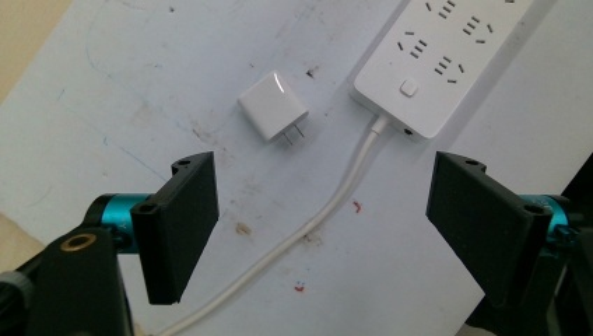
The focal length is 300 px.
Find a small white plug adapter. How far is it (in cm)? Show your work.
Pixel: (273, 107)
Edge pixels: (256, 126), (296, 95)
Span in pixels = √((296 - 256)² + (126 - 95)²) = 51 px
True span ≈ 4.6 cm
Depth = focal length × true span / span in pixels = 300 × 4.6 / 51 = 27.1 cm
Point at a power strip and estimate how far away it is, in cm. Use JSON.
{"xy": [428, 59], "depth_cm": 26.1}
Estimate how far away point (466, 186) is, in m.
0.090
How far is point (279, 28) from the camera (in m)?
0.298
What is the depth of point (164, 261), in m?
0.073
